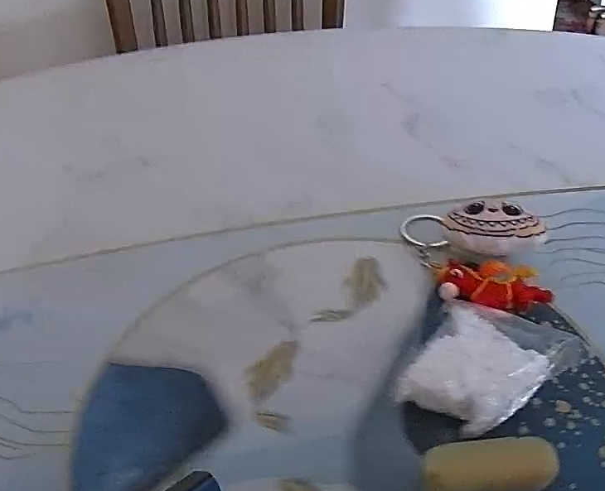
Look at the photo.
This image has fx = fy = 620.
The camera sees the cream face keychain at (x=494, y=225) at a depth of 0.295 m.
Between the yellow cylinder at (x=489, y=470) and the small red toy at (x=494, y=286), the one that comes first in depth is the yellow cylinder.
Comparing pixel (x=199, y=48) and pixel (x=162, y=426), the more distant object is pixel (x=199, y=48).
